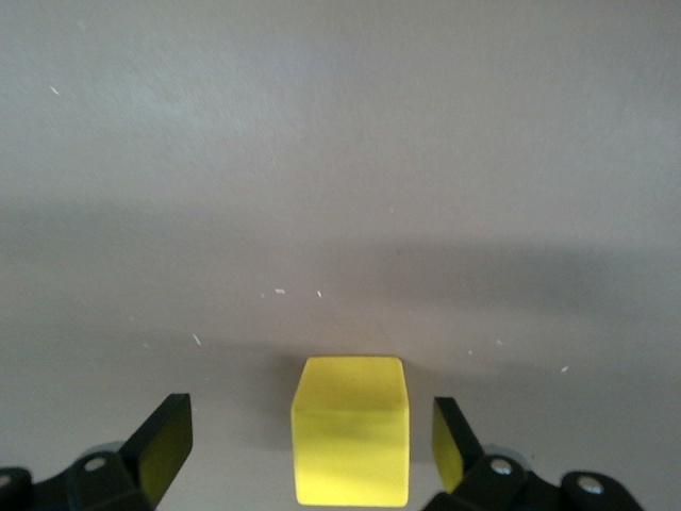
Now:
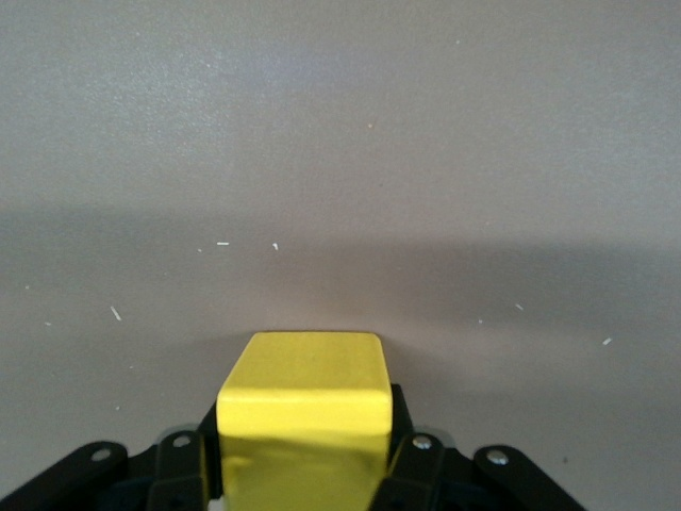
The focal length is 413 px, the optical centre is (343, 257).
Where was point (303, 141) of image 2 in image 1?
[342, 215]
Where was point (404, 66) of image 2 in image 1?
[418, 164]
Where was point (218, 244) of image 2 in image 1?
[276, 288]
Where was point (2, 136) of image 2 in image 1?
[119, 206]
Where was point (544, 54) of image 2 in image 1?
[520, 158]
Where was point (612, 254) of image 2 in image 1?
[569, 303]
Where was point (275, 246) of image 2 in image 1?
[318, 290]
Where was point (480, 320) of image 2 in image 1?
[470, 348]
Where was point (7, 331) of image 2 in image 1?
[115, 347]
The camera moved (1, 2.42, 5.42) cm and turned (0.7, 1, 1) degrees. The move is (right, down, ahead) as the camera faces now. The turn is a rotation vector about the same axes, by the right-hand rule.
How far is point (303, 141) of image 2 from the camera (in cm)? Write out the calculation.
Match in image 1: (342, 215)
Lens distortion: small
Without the rotation = (342, 215) rotated by (-0.7, -1, -1) degrees = (334, 220)
Parallax in y = 220 - 141 = 79 px
Pixels from centre = 220 - 257 = -37 px
Depth = (focal length * move down - pixels from centre * move ahead) / parallax = (413 * 2.42 - (-37) * 5.42) / 79 = (999.46 - (-200.54)) / 79 = 1200 / 79 = 15.2 cm
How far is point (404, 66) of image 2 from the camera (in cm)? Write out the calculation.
Match in image 1: (418, 164)
Lens distortion: small
Without the rotation = (418, 164) rotated by (-0.7, -1, -1) degrees = (409, 168)
Parallax in y = 168 - 66 = 102 px
Pixels from centre = 168 - 257 = -89 px
Depth = (focal length * move down - pixels from centre * move ahead) / parallax = (413 * 2.42 - (-89) * 5.42) / 102 = (999.46 - (-482.38)) / 102 = 1481.84 / 102 = 14.5 cm
